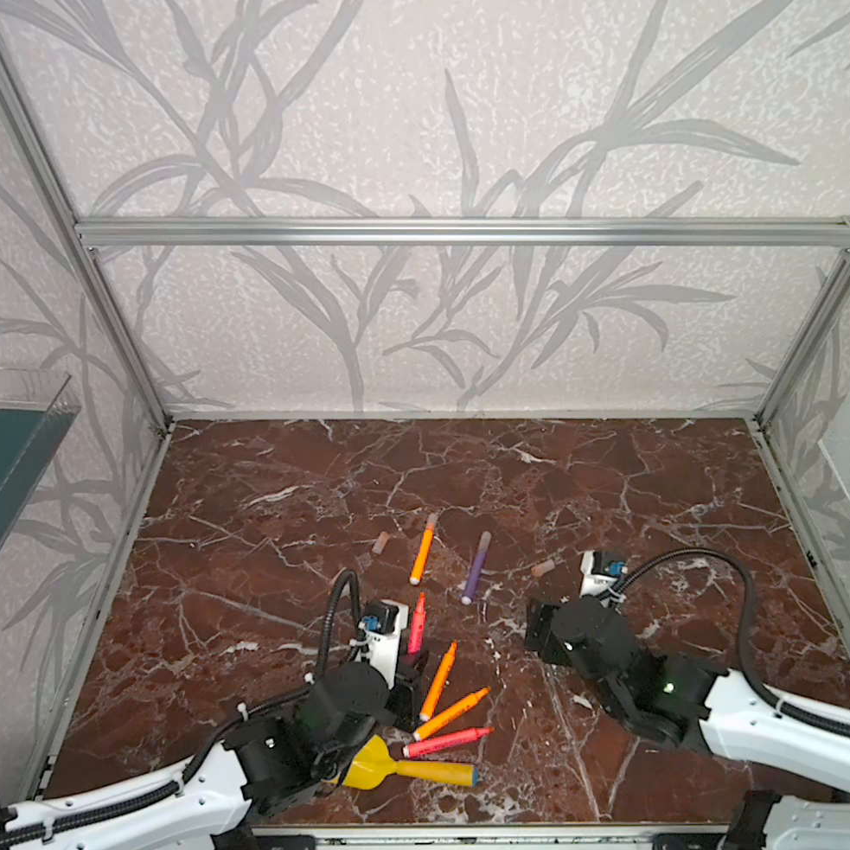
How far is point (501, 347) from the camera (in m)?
1.164
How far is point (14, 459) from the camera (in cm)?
67.9
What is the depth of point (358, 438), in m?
1.214
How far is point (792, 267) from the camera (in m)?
1.041
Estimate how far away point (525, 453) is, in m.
1.183
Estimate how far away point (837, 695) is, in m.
0.896
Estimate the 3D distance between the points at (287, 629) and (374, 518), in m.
0.238
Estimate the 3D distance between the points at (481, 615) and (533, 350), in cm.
49.9
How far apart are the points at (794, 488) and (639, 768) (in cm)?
64.0
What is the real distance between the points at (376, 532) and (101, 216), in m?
0.639
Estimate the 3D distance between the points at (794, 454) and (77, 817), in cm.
123.7
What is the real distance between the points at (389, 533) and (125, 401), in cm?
55.2
